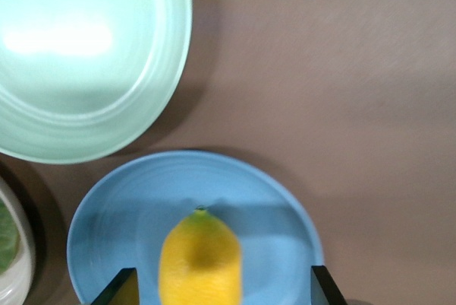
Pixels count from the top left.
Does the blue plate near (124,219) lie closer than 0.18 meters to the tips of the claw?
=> yes
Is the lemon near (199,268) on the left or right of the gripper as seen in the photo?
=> left
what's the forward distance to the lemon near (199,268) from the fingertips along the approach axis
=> about 21 millimeters
